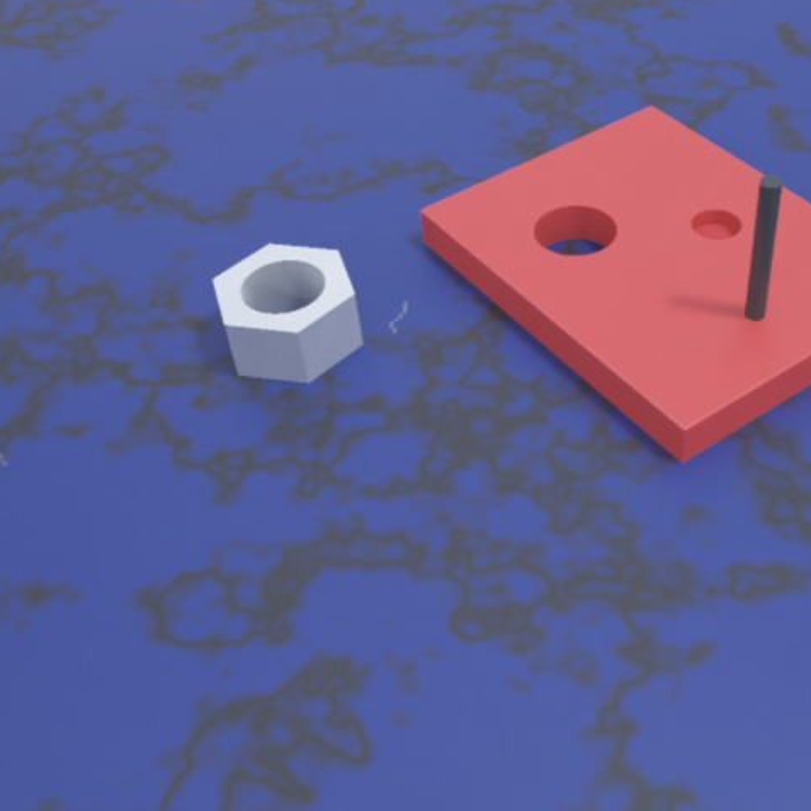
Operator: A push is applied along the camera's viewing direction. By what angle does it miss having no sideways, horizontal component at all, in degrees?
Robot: around 46°
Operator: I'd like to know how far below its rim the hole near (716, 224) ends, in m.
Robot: around 0.004 m
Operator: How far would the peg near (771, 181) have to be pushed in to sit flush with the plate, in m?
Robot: around 0.031 m
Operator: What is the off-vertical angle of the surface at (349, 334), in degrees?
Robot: around 0°
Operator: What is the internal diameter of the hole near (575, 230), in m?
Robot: around 0.018 m
